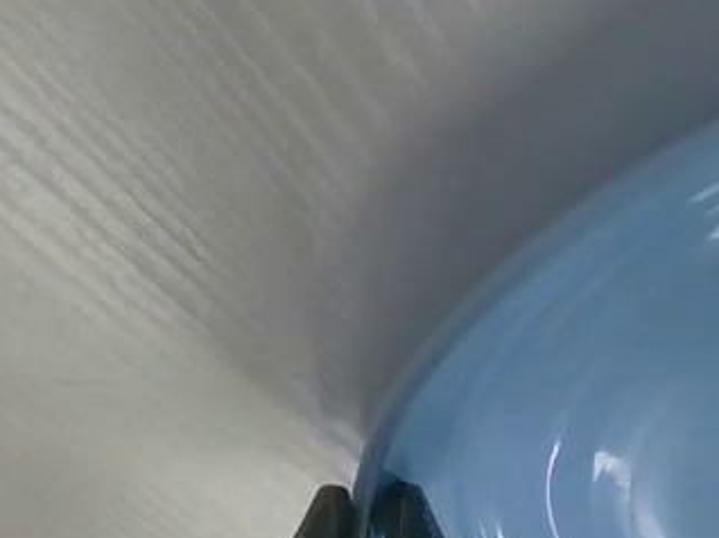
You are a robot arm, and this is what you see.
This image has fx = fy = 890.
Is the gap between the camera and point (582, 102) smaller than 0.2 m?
yes

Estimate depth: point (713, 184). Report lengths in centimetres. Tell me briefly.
In this image, the depth of point (713, 184) is roughly 11.6 cm.

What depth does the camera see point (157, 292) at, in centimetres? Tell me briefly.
Seen from the camera, point (157, 292) lies at a depth of 13.2 cm.

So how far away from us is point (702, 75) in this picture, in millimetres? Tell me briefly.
The camera is separated from point (702, 75) by 111 mm.

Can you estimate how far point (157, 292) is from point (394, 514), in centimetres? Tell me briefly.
The distance from point (394, 514) to point (157, 292) is 4.7 cm.

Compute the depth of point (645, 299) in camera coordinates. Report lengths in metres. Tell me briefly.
The depth of point (645, 299) is 0.127 m.

